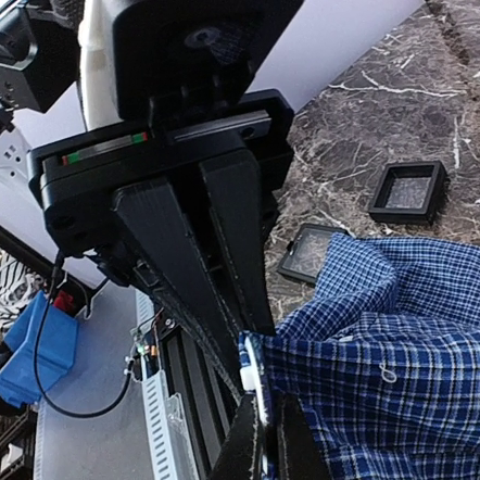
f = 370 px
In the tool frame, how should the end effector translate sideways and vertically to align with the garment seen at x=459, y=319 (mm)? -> 150 millimeters to the right and 98 millimeters down.
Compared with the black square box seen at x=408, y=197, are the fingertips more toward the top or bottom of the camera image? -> Bottom.
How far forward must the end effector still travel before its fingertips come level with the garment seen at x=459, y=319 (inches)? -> 5.6 inches.
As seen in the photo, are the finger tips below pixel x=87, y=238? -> Yes.
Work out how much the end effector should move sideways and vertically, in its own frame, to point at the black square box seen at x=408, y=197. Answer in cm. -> 14.4 centimeters to the right and 5.2 centimeters down.
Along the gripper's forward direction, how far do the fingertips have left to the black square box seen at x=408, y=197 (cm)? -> 28.6 centimeters.
